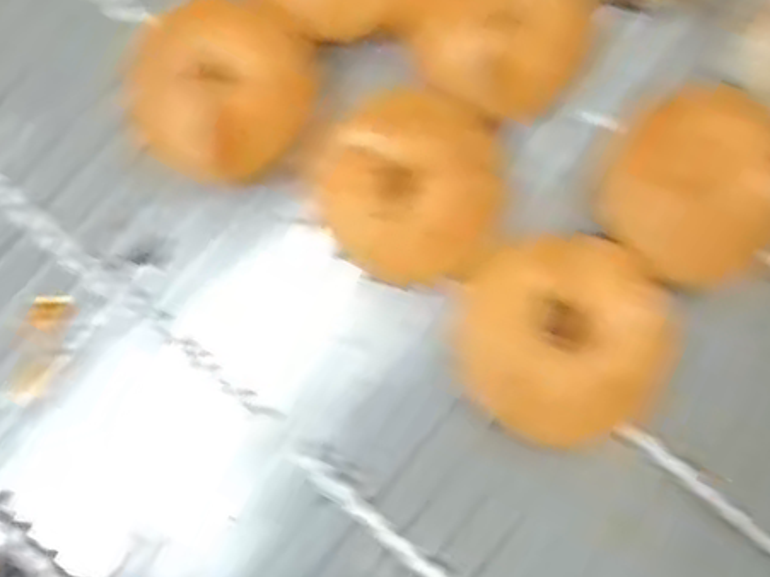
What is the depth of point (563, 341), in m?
0.540
